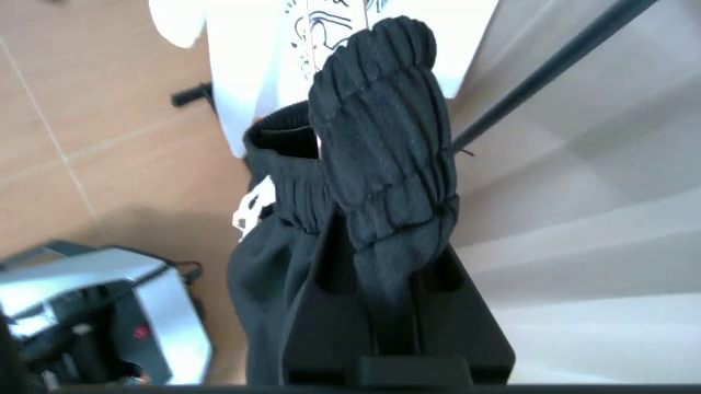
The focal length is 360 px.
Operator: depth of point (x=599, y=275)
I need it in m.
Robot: 0.670m
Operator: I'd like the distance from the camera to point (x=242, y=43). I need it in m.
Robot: 0.590m
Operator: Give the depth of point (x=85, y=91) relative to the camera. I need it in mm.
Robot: 1183mm
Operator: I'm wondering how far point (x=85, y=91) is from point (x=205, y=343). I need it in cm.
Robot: 95.2cm
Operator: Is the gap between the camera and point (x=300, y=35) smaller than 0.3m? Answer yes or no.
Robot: No
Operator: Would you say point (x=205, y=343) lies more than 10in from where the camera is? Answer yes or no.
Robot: Yes
